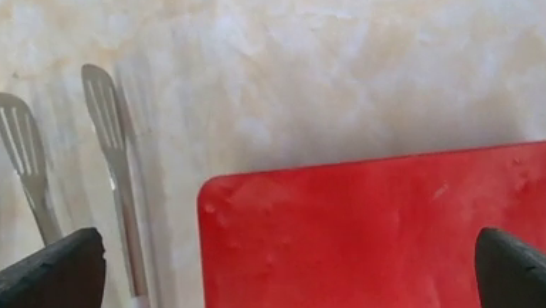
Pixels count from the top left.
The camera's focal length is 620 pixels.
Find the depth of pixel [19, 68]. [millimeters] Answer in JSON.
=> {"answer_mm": 428}
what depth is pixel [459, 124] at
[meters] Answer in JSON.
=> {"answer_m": 0.373}
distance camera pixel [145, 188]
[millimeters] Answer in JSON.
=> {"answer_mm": 403}
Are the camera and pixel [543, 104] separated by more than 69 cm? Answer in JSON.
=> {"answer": false}
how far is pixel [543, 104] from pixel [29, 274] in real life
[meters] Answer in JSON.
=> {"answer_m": 0.333}
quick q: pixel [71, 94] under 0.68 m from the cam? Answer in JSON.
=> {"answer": true}
